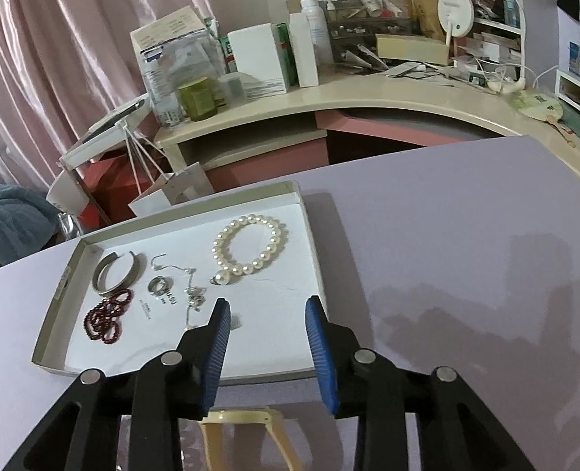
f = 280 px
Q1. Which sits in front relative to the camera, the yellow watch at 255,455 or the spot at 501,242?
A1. yellow watch at 255,455

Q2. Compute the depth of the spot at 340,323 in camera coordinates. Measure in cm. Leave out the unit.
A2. 19.2

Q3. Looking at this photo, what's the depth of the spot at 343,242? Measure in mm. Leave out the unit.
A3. 245

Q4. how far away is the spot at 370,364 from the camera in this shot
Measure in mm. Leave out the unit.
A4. 75

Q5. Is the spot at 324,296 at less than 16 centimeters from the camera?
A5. no

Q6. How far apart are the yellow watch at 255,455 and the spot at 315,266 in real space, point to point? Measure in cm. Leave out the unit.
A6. 14.6

